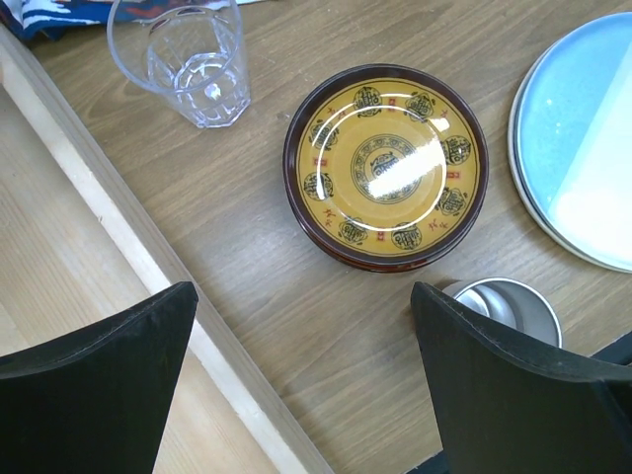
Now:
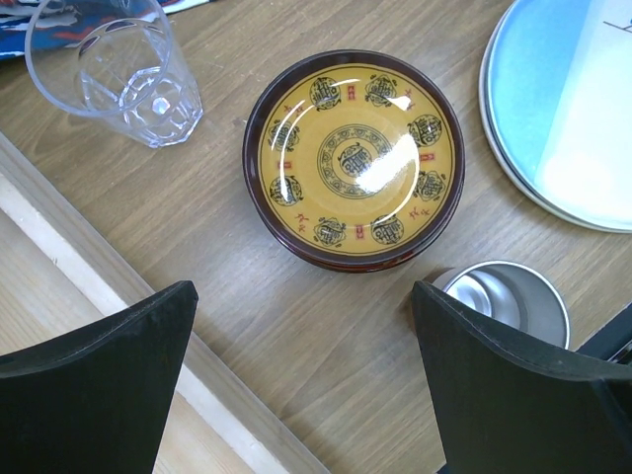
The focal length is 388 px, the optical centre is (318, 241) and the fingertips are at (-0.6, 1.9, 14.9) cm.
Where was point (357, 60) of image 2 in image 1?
[403, 76]
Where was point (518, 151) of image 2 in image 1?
[537, 182]
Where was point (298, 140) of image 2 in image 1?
[336, 141]
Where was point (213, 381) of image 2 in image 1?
[226, 350]
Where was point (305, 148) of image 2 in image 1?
[342, 150]
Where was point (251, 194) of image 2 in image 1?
[286, 184]
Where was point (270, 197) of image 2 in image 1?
[303, 190]
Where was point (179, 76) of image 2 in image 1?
[238, 69]
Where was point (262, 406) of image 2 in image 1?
[265, 381]
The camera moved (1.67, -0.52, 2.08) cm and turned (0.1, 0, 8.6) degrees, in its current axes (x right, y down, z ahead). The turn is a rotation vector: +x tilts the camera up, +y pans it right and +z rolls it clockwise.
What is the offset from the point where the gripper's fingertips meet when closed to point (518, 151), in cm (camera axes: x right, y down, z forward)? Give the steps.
Same point in image 1: (537, 182)
Lens distortion: small
Without the rotation = (537, 182) rotated by (-0.1, 0, -8.6) degrees = (526, 151)
Parallax in x = 526 - 518 = 8 px, too small to triangulate
Estimated depth ~ 28.3 cm
Right of the camera ~ 14.8 cm
Down from the camera ~ -6.7 cm
Offset = (right, down, depth) - fingertips = (14.8, -6.7, 28.3) - (-0.6, 1.9, 14.9) = (15.4, -8.6, 13.4) cm
Would the fingertips close on that exact spot? no
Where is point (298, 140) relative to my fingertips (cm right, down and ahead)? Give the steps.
Same point in image 1: (336, 141)
Lens distortion: small
Without the rotation = (336, 141) rotated by (-0.1, 0, -8.6) degrees = (321, 140)
Parallax in x = 321 - 298 = 23 px
Pixels from centre = 321 - 318 = 3 px
Depth = (focal length * move right - pixels from centre * move ahead) / parallax = (388 * 1.67 - 3 * 2.08) / 23 = (647.96 - 6.24) / 23 = 641.72 / 23 = 27.9 cm
Right of the camera = (x - centre x) * depth / focal length = (298 - 318) * 27.9 / 388 = -1.4 cm
Down from the camera = (y - centre y) * depth / focal length = (140 - 241) * 27.9 / 388 = -7.3 cm
Offset = (right, down, depth) - fingertips = (-1.4, -7.3, 27.9) - (-0.6, 1.9, 14.9) = (-0.8, -9.2, 13.0) cm
Would the fingertips close on that exact spot? no
